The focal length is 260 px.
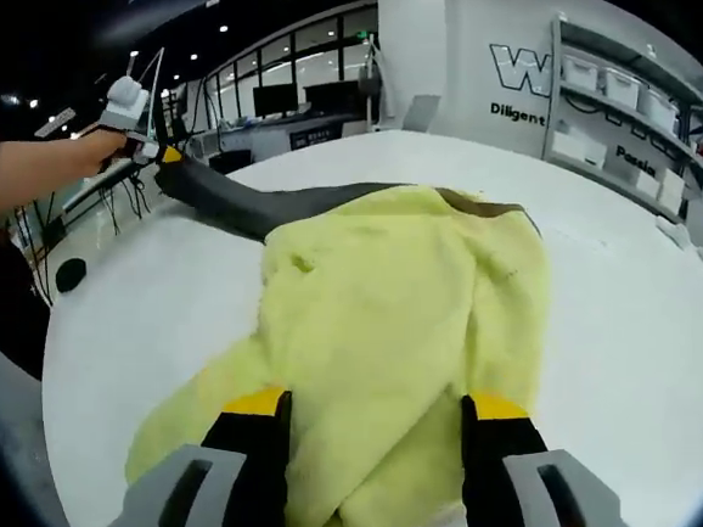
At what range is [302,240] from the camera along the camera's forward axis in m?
0.216

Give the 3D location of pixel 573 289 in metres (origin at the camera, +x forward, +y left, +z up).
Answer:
(0.167, -0.199, -0.020)

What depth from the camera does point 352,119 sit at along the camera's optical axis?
2.184 m

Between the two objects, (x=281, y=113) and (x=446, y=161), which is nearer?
(x=446, y=161)

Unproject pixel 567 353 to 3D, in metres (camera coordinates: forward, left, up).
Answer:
(0.119, -0.145, -0.059)

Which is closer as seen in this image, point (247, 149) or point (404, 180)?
point (404, 180)

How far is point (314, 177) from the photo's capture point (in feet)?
1.382

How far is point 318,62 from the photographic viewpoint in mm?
3050

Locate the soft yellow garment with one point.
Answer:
(411, 328)

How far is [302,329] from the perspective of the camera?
0.139 meters

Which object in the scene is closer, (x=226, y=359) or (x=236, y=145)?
(x=226, y=359)

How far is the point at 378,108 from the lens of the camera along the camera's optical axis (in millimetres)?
2154

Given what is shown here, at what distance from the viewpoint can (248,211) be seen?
0.918 feet

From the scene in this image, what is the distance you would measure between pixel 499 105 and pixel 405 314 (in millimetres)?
2560

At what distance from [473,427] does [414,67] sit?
8.450ft

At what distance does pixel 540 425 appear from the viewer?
8.8 centimetres

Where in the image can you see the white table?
(618,302)

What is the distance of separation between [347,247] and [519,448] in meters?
0.174

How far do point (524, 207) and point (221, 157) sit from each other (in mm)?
2634
